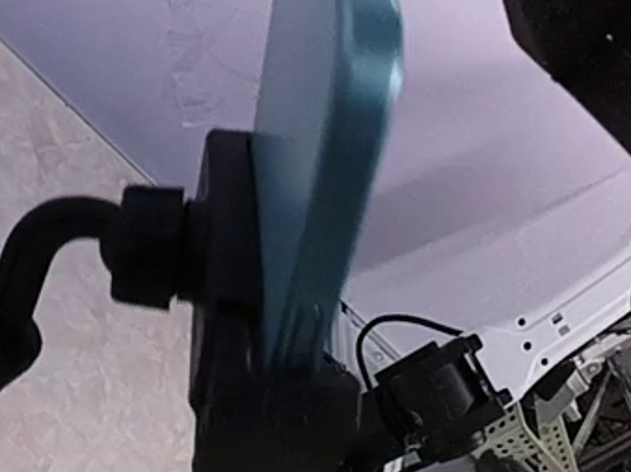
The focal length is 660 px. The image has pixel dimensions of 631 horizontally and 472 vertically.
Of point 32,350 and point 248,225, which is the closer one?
point 248,225

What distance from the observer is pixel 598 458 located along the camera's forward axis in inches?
133.12

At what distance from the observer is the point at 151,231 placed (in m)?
0.13

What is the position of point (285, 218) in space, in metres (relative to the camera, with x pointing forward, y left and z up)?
(0.096, 0.004, 0.003)

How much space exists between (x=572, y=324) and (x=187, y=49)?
1.293 feet

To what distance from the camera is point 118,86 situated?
0.58m

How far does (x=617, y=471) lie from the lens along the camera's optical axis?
129.87 inches

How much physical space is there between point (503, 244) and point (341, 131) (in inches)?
25.40

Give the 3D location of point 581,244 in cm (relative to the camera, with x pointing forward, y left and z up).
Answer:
(69.3, -29.6, -1.3)

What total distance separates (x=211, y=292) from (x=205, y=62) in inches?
19.53

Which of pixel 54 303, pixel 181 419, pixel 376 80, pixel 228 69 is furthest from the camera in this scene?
pixel 228 69

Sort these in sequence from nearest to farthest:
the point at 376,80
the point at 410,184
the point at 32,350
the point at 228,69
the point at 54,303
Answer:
the point at 376,80 < the point at 32,350 < the point at 54,303 < the point at 228,69 < the point at 410,184

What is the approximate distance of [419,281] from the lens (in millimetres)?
722

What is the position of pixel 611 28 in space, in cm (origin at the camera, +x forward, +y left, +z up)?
(16.5, -8.4, 5.5)

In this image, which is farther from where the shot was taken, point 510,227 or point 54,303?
point 510,227

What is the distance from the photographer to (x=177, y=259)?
0.13 meters

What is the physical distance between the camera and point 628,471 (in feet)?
10.71

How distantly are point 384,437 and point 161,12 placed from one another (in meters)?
0.40

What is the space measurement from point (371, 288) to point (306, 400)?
635mm

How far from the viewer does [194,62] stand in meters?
0.57

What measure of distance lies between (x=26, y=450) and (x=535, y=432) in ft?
2.30

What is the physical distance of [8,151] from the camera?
0.41 meters

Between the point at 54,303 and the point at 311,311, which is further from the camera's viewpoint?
the point at 54,303
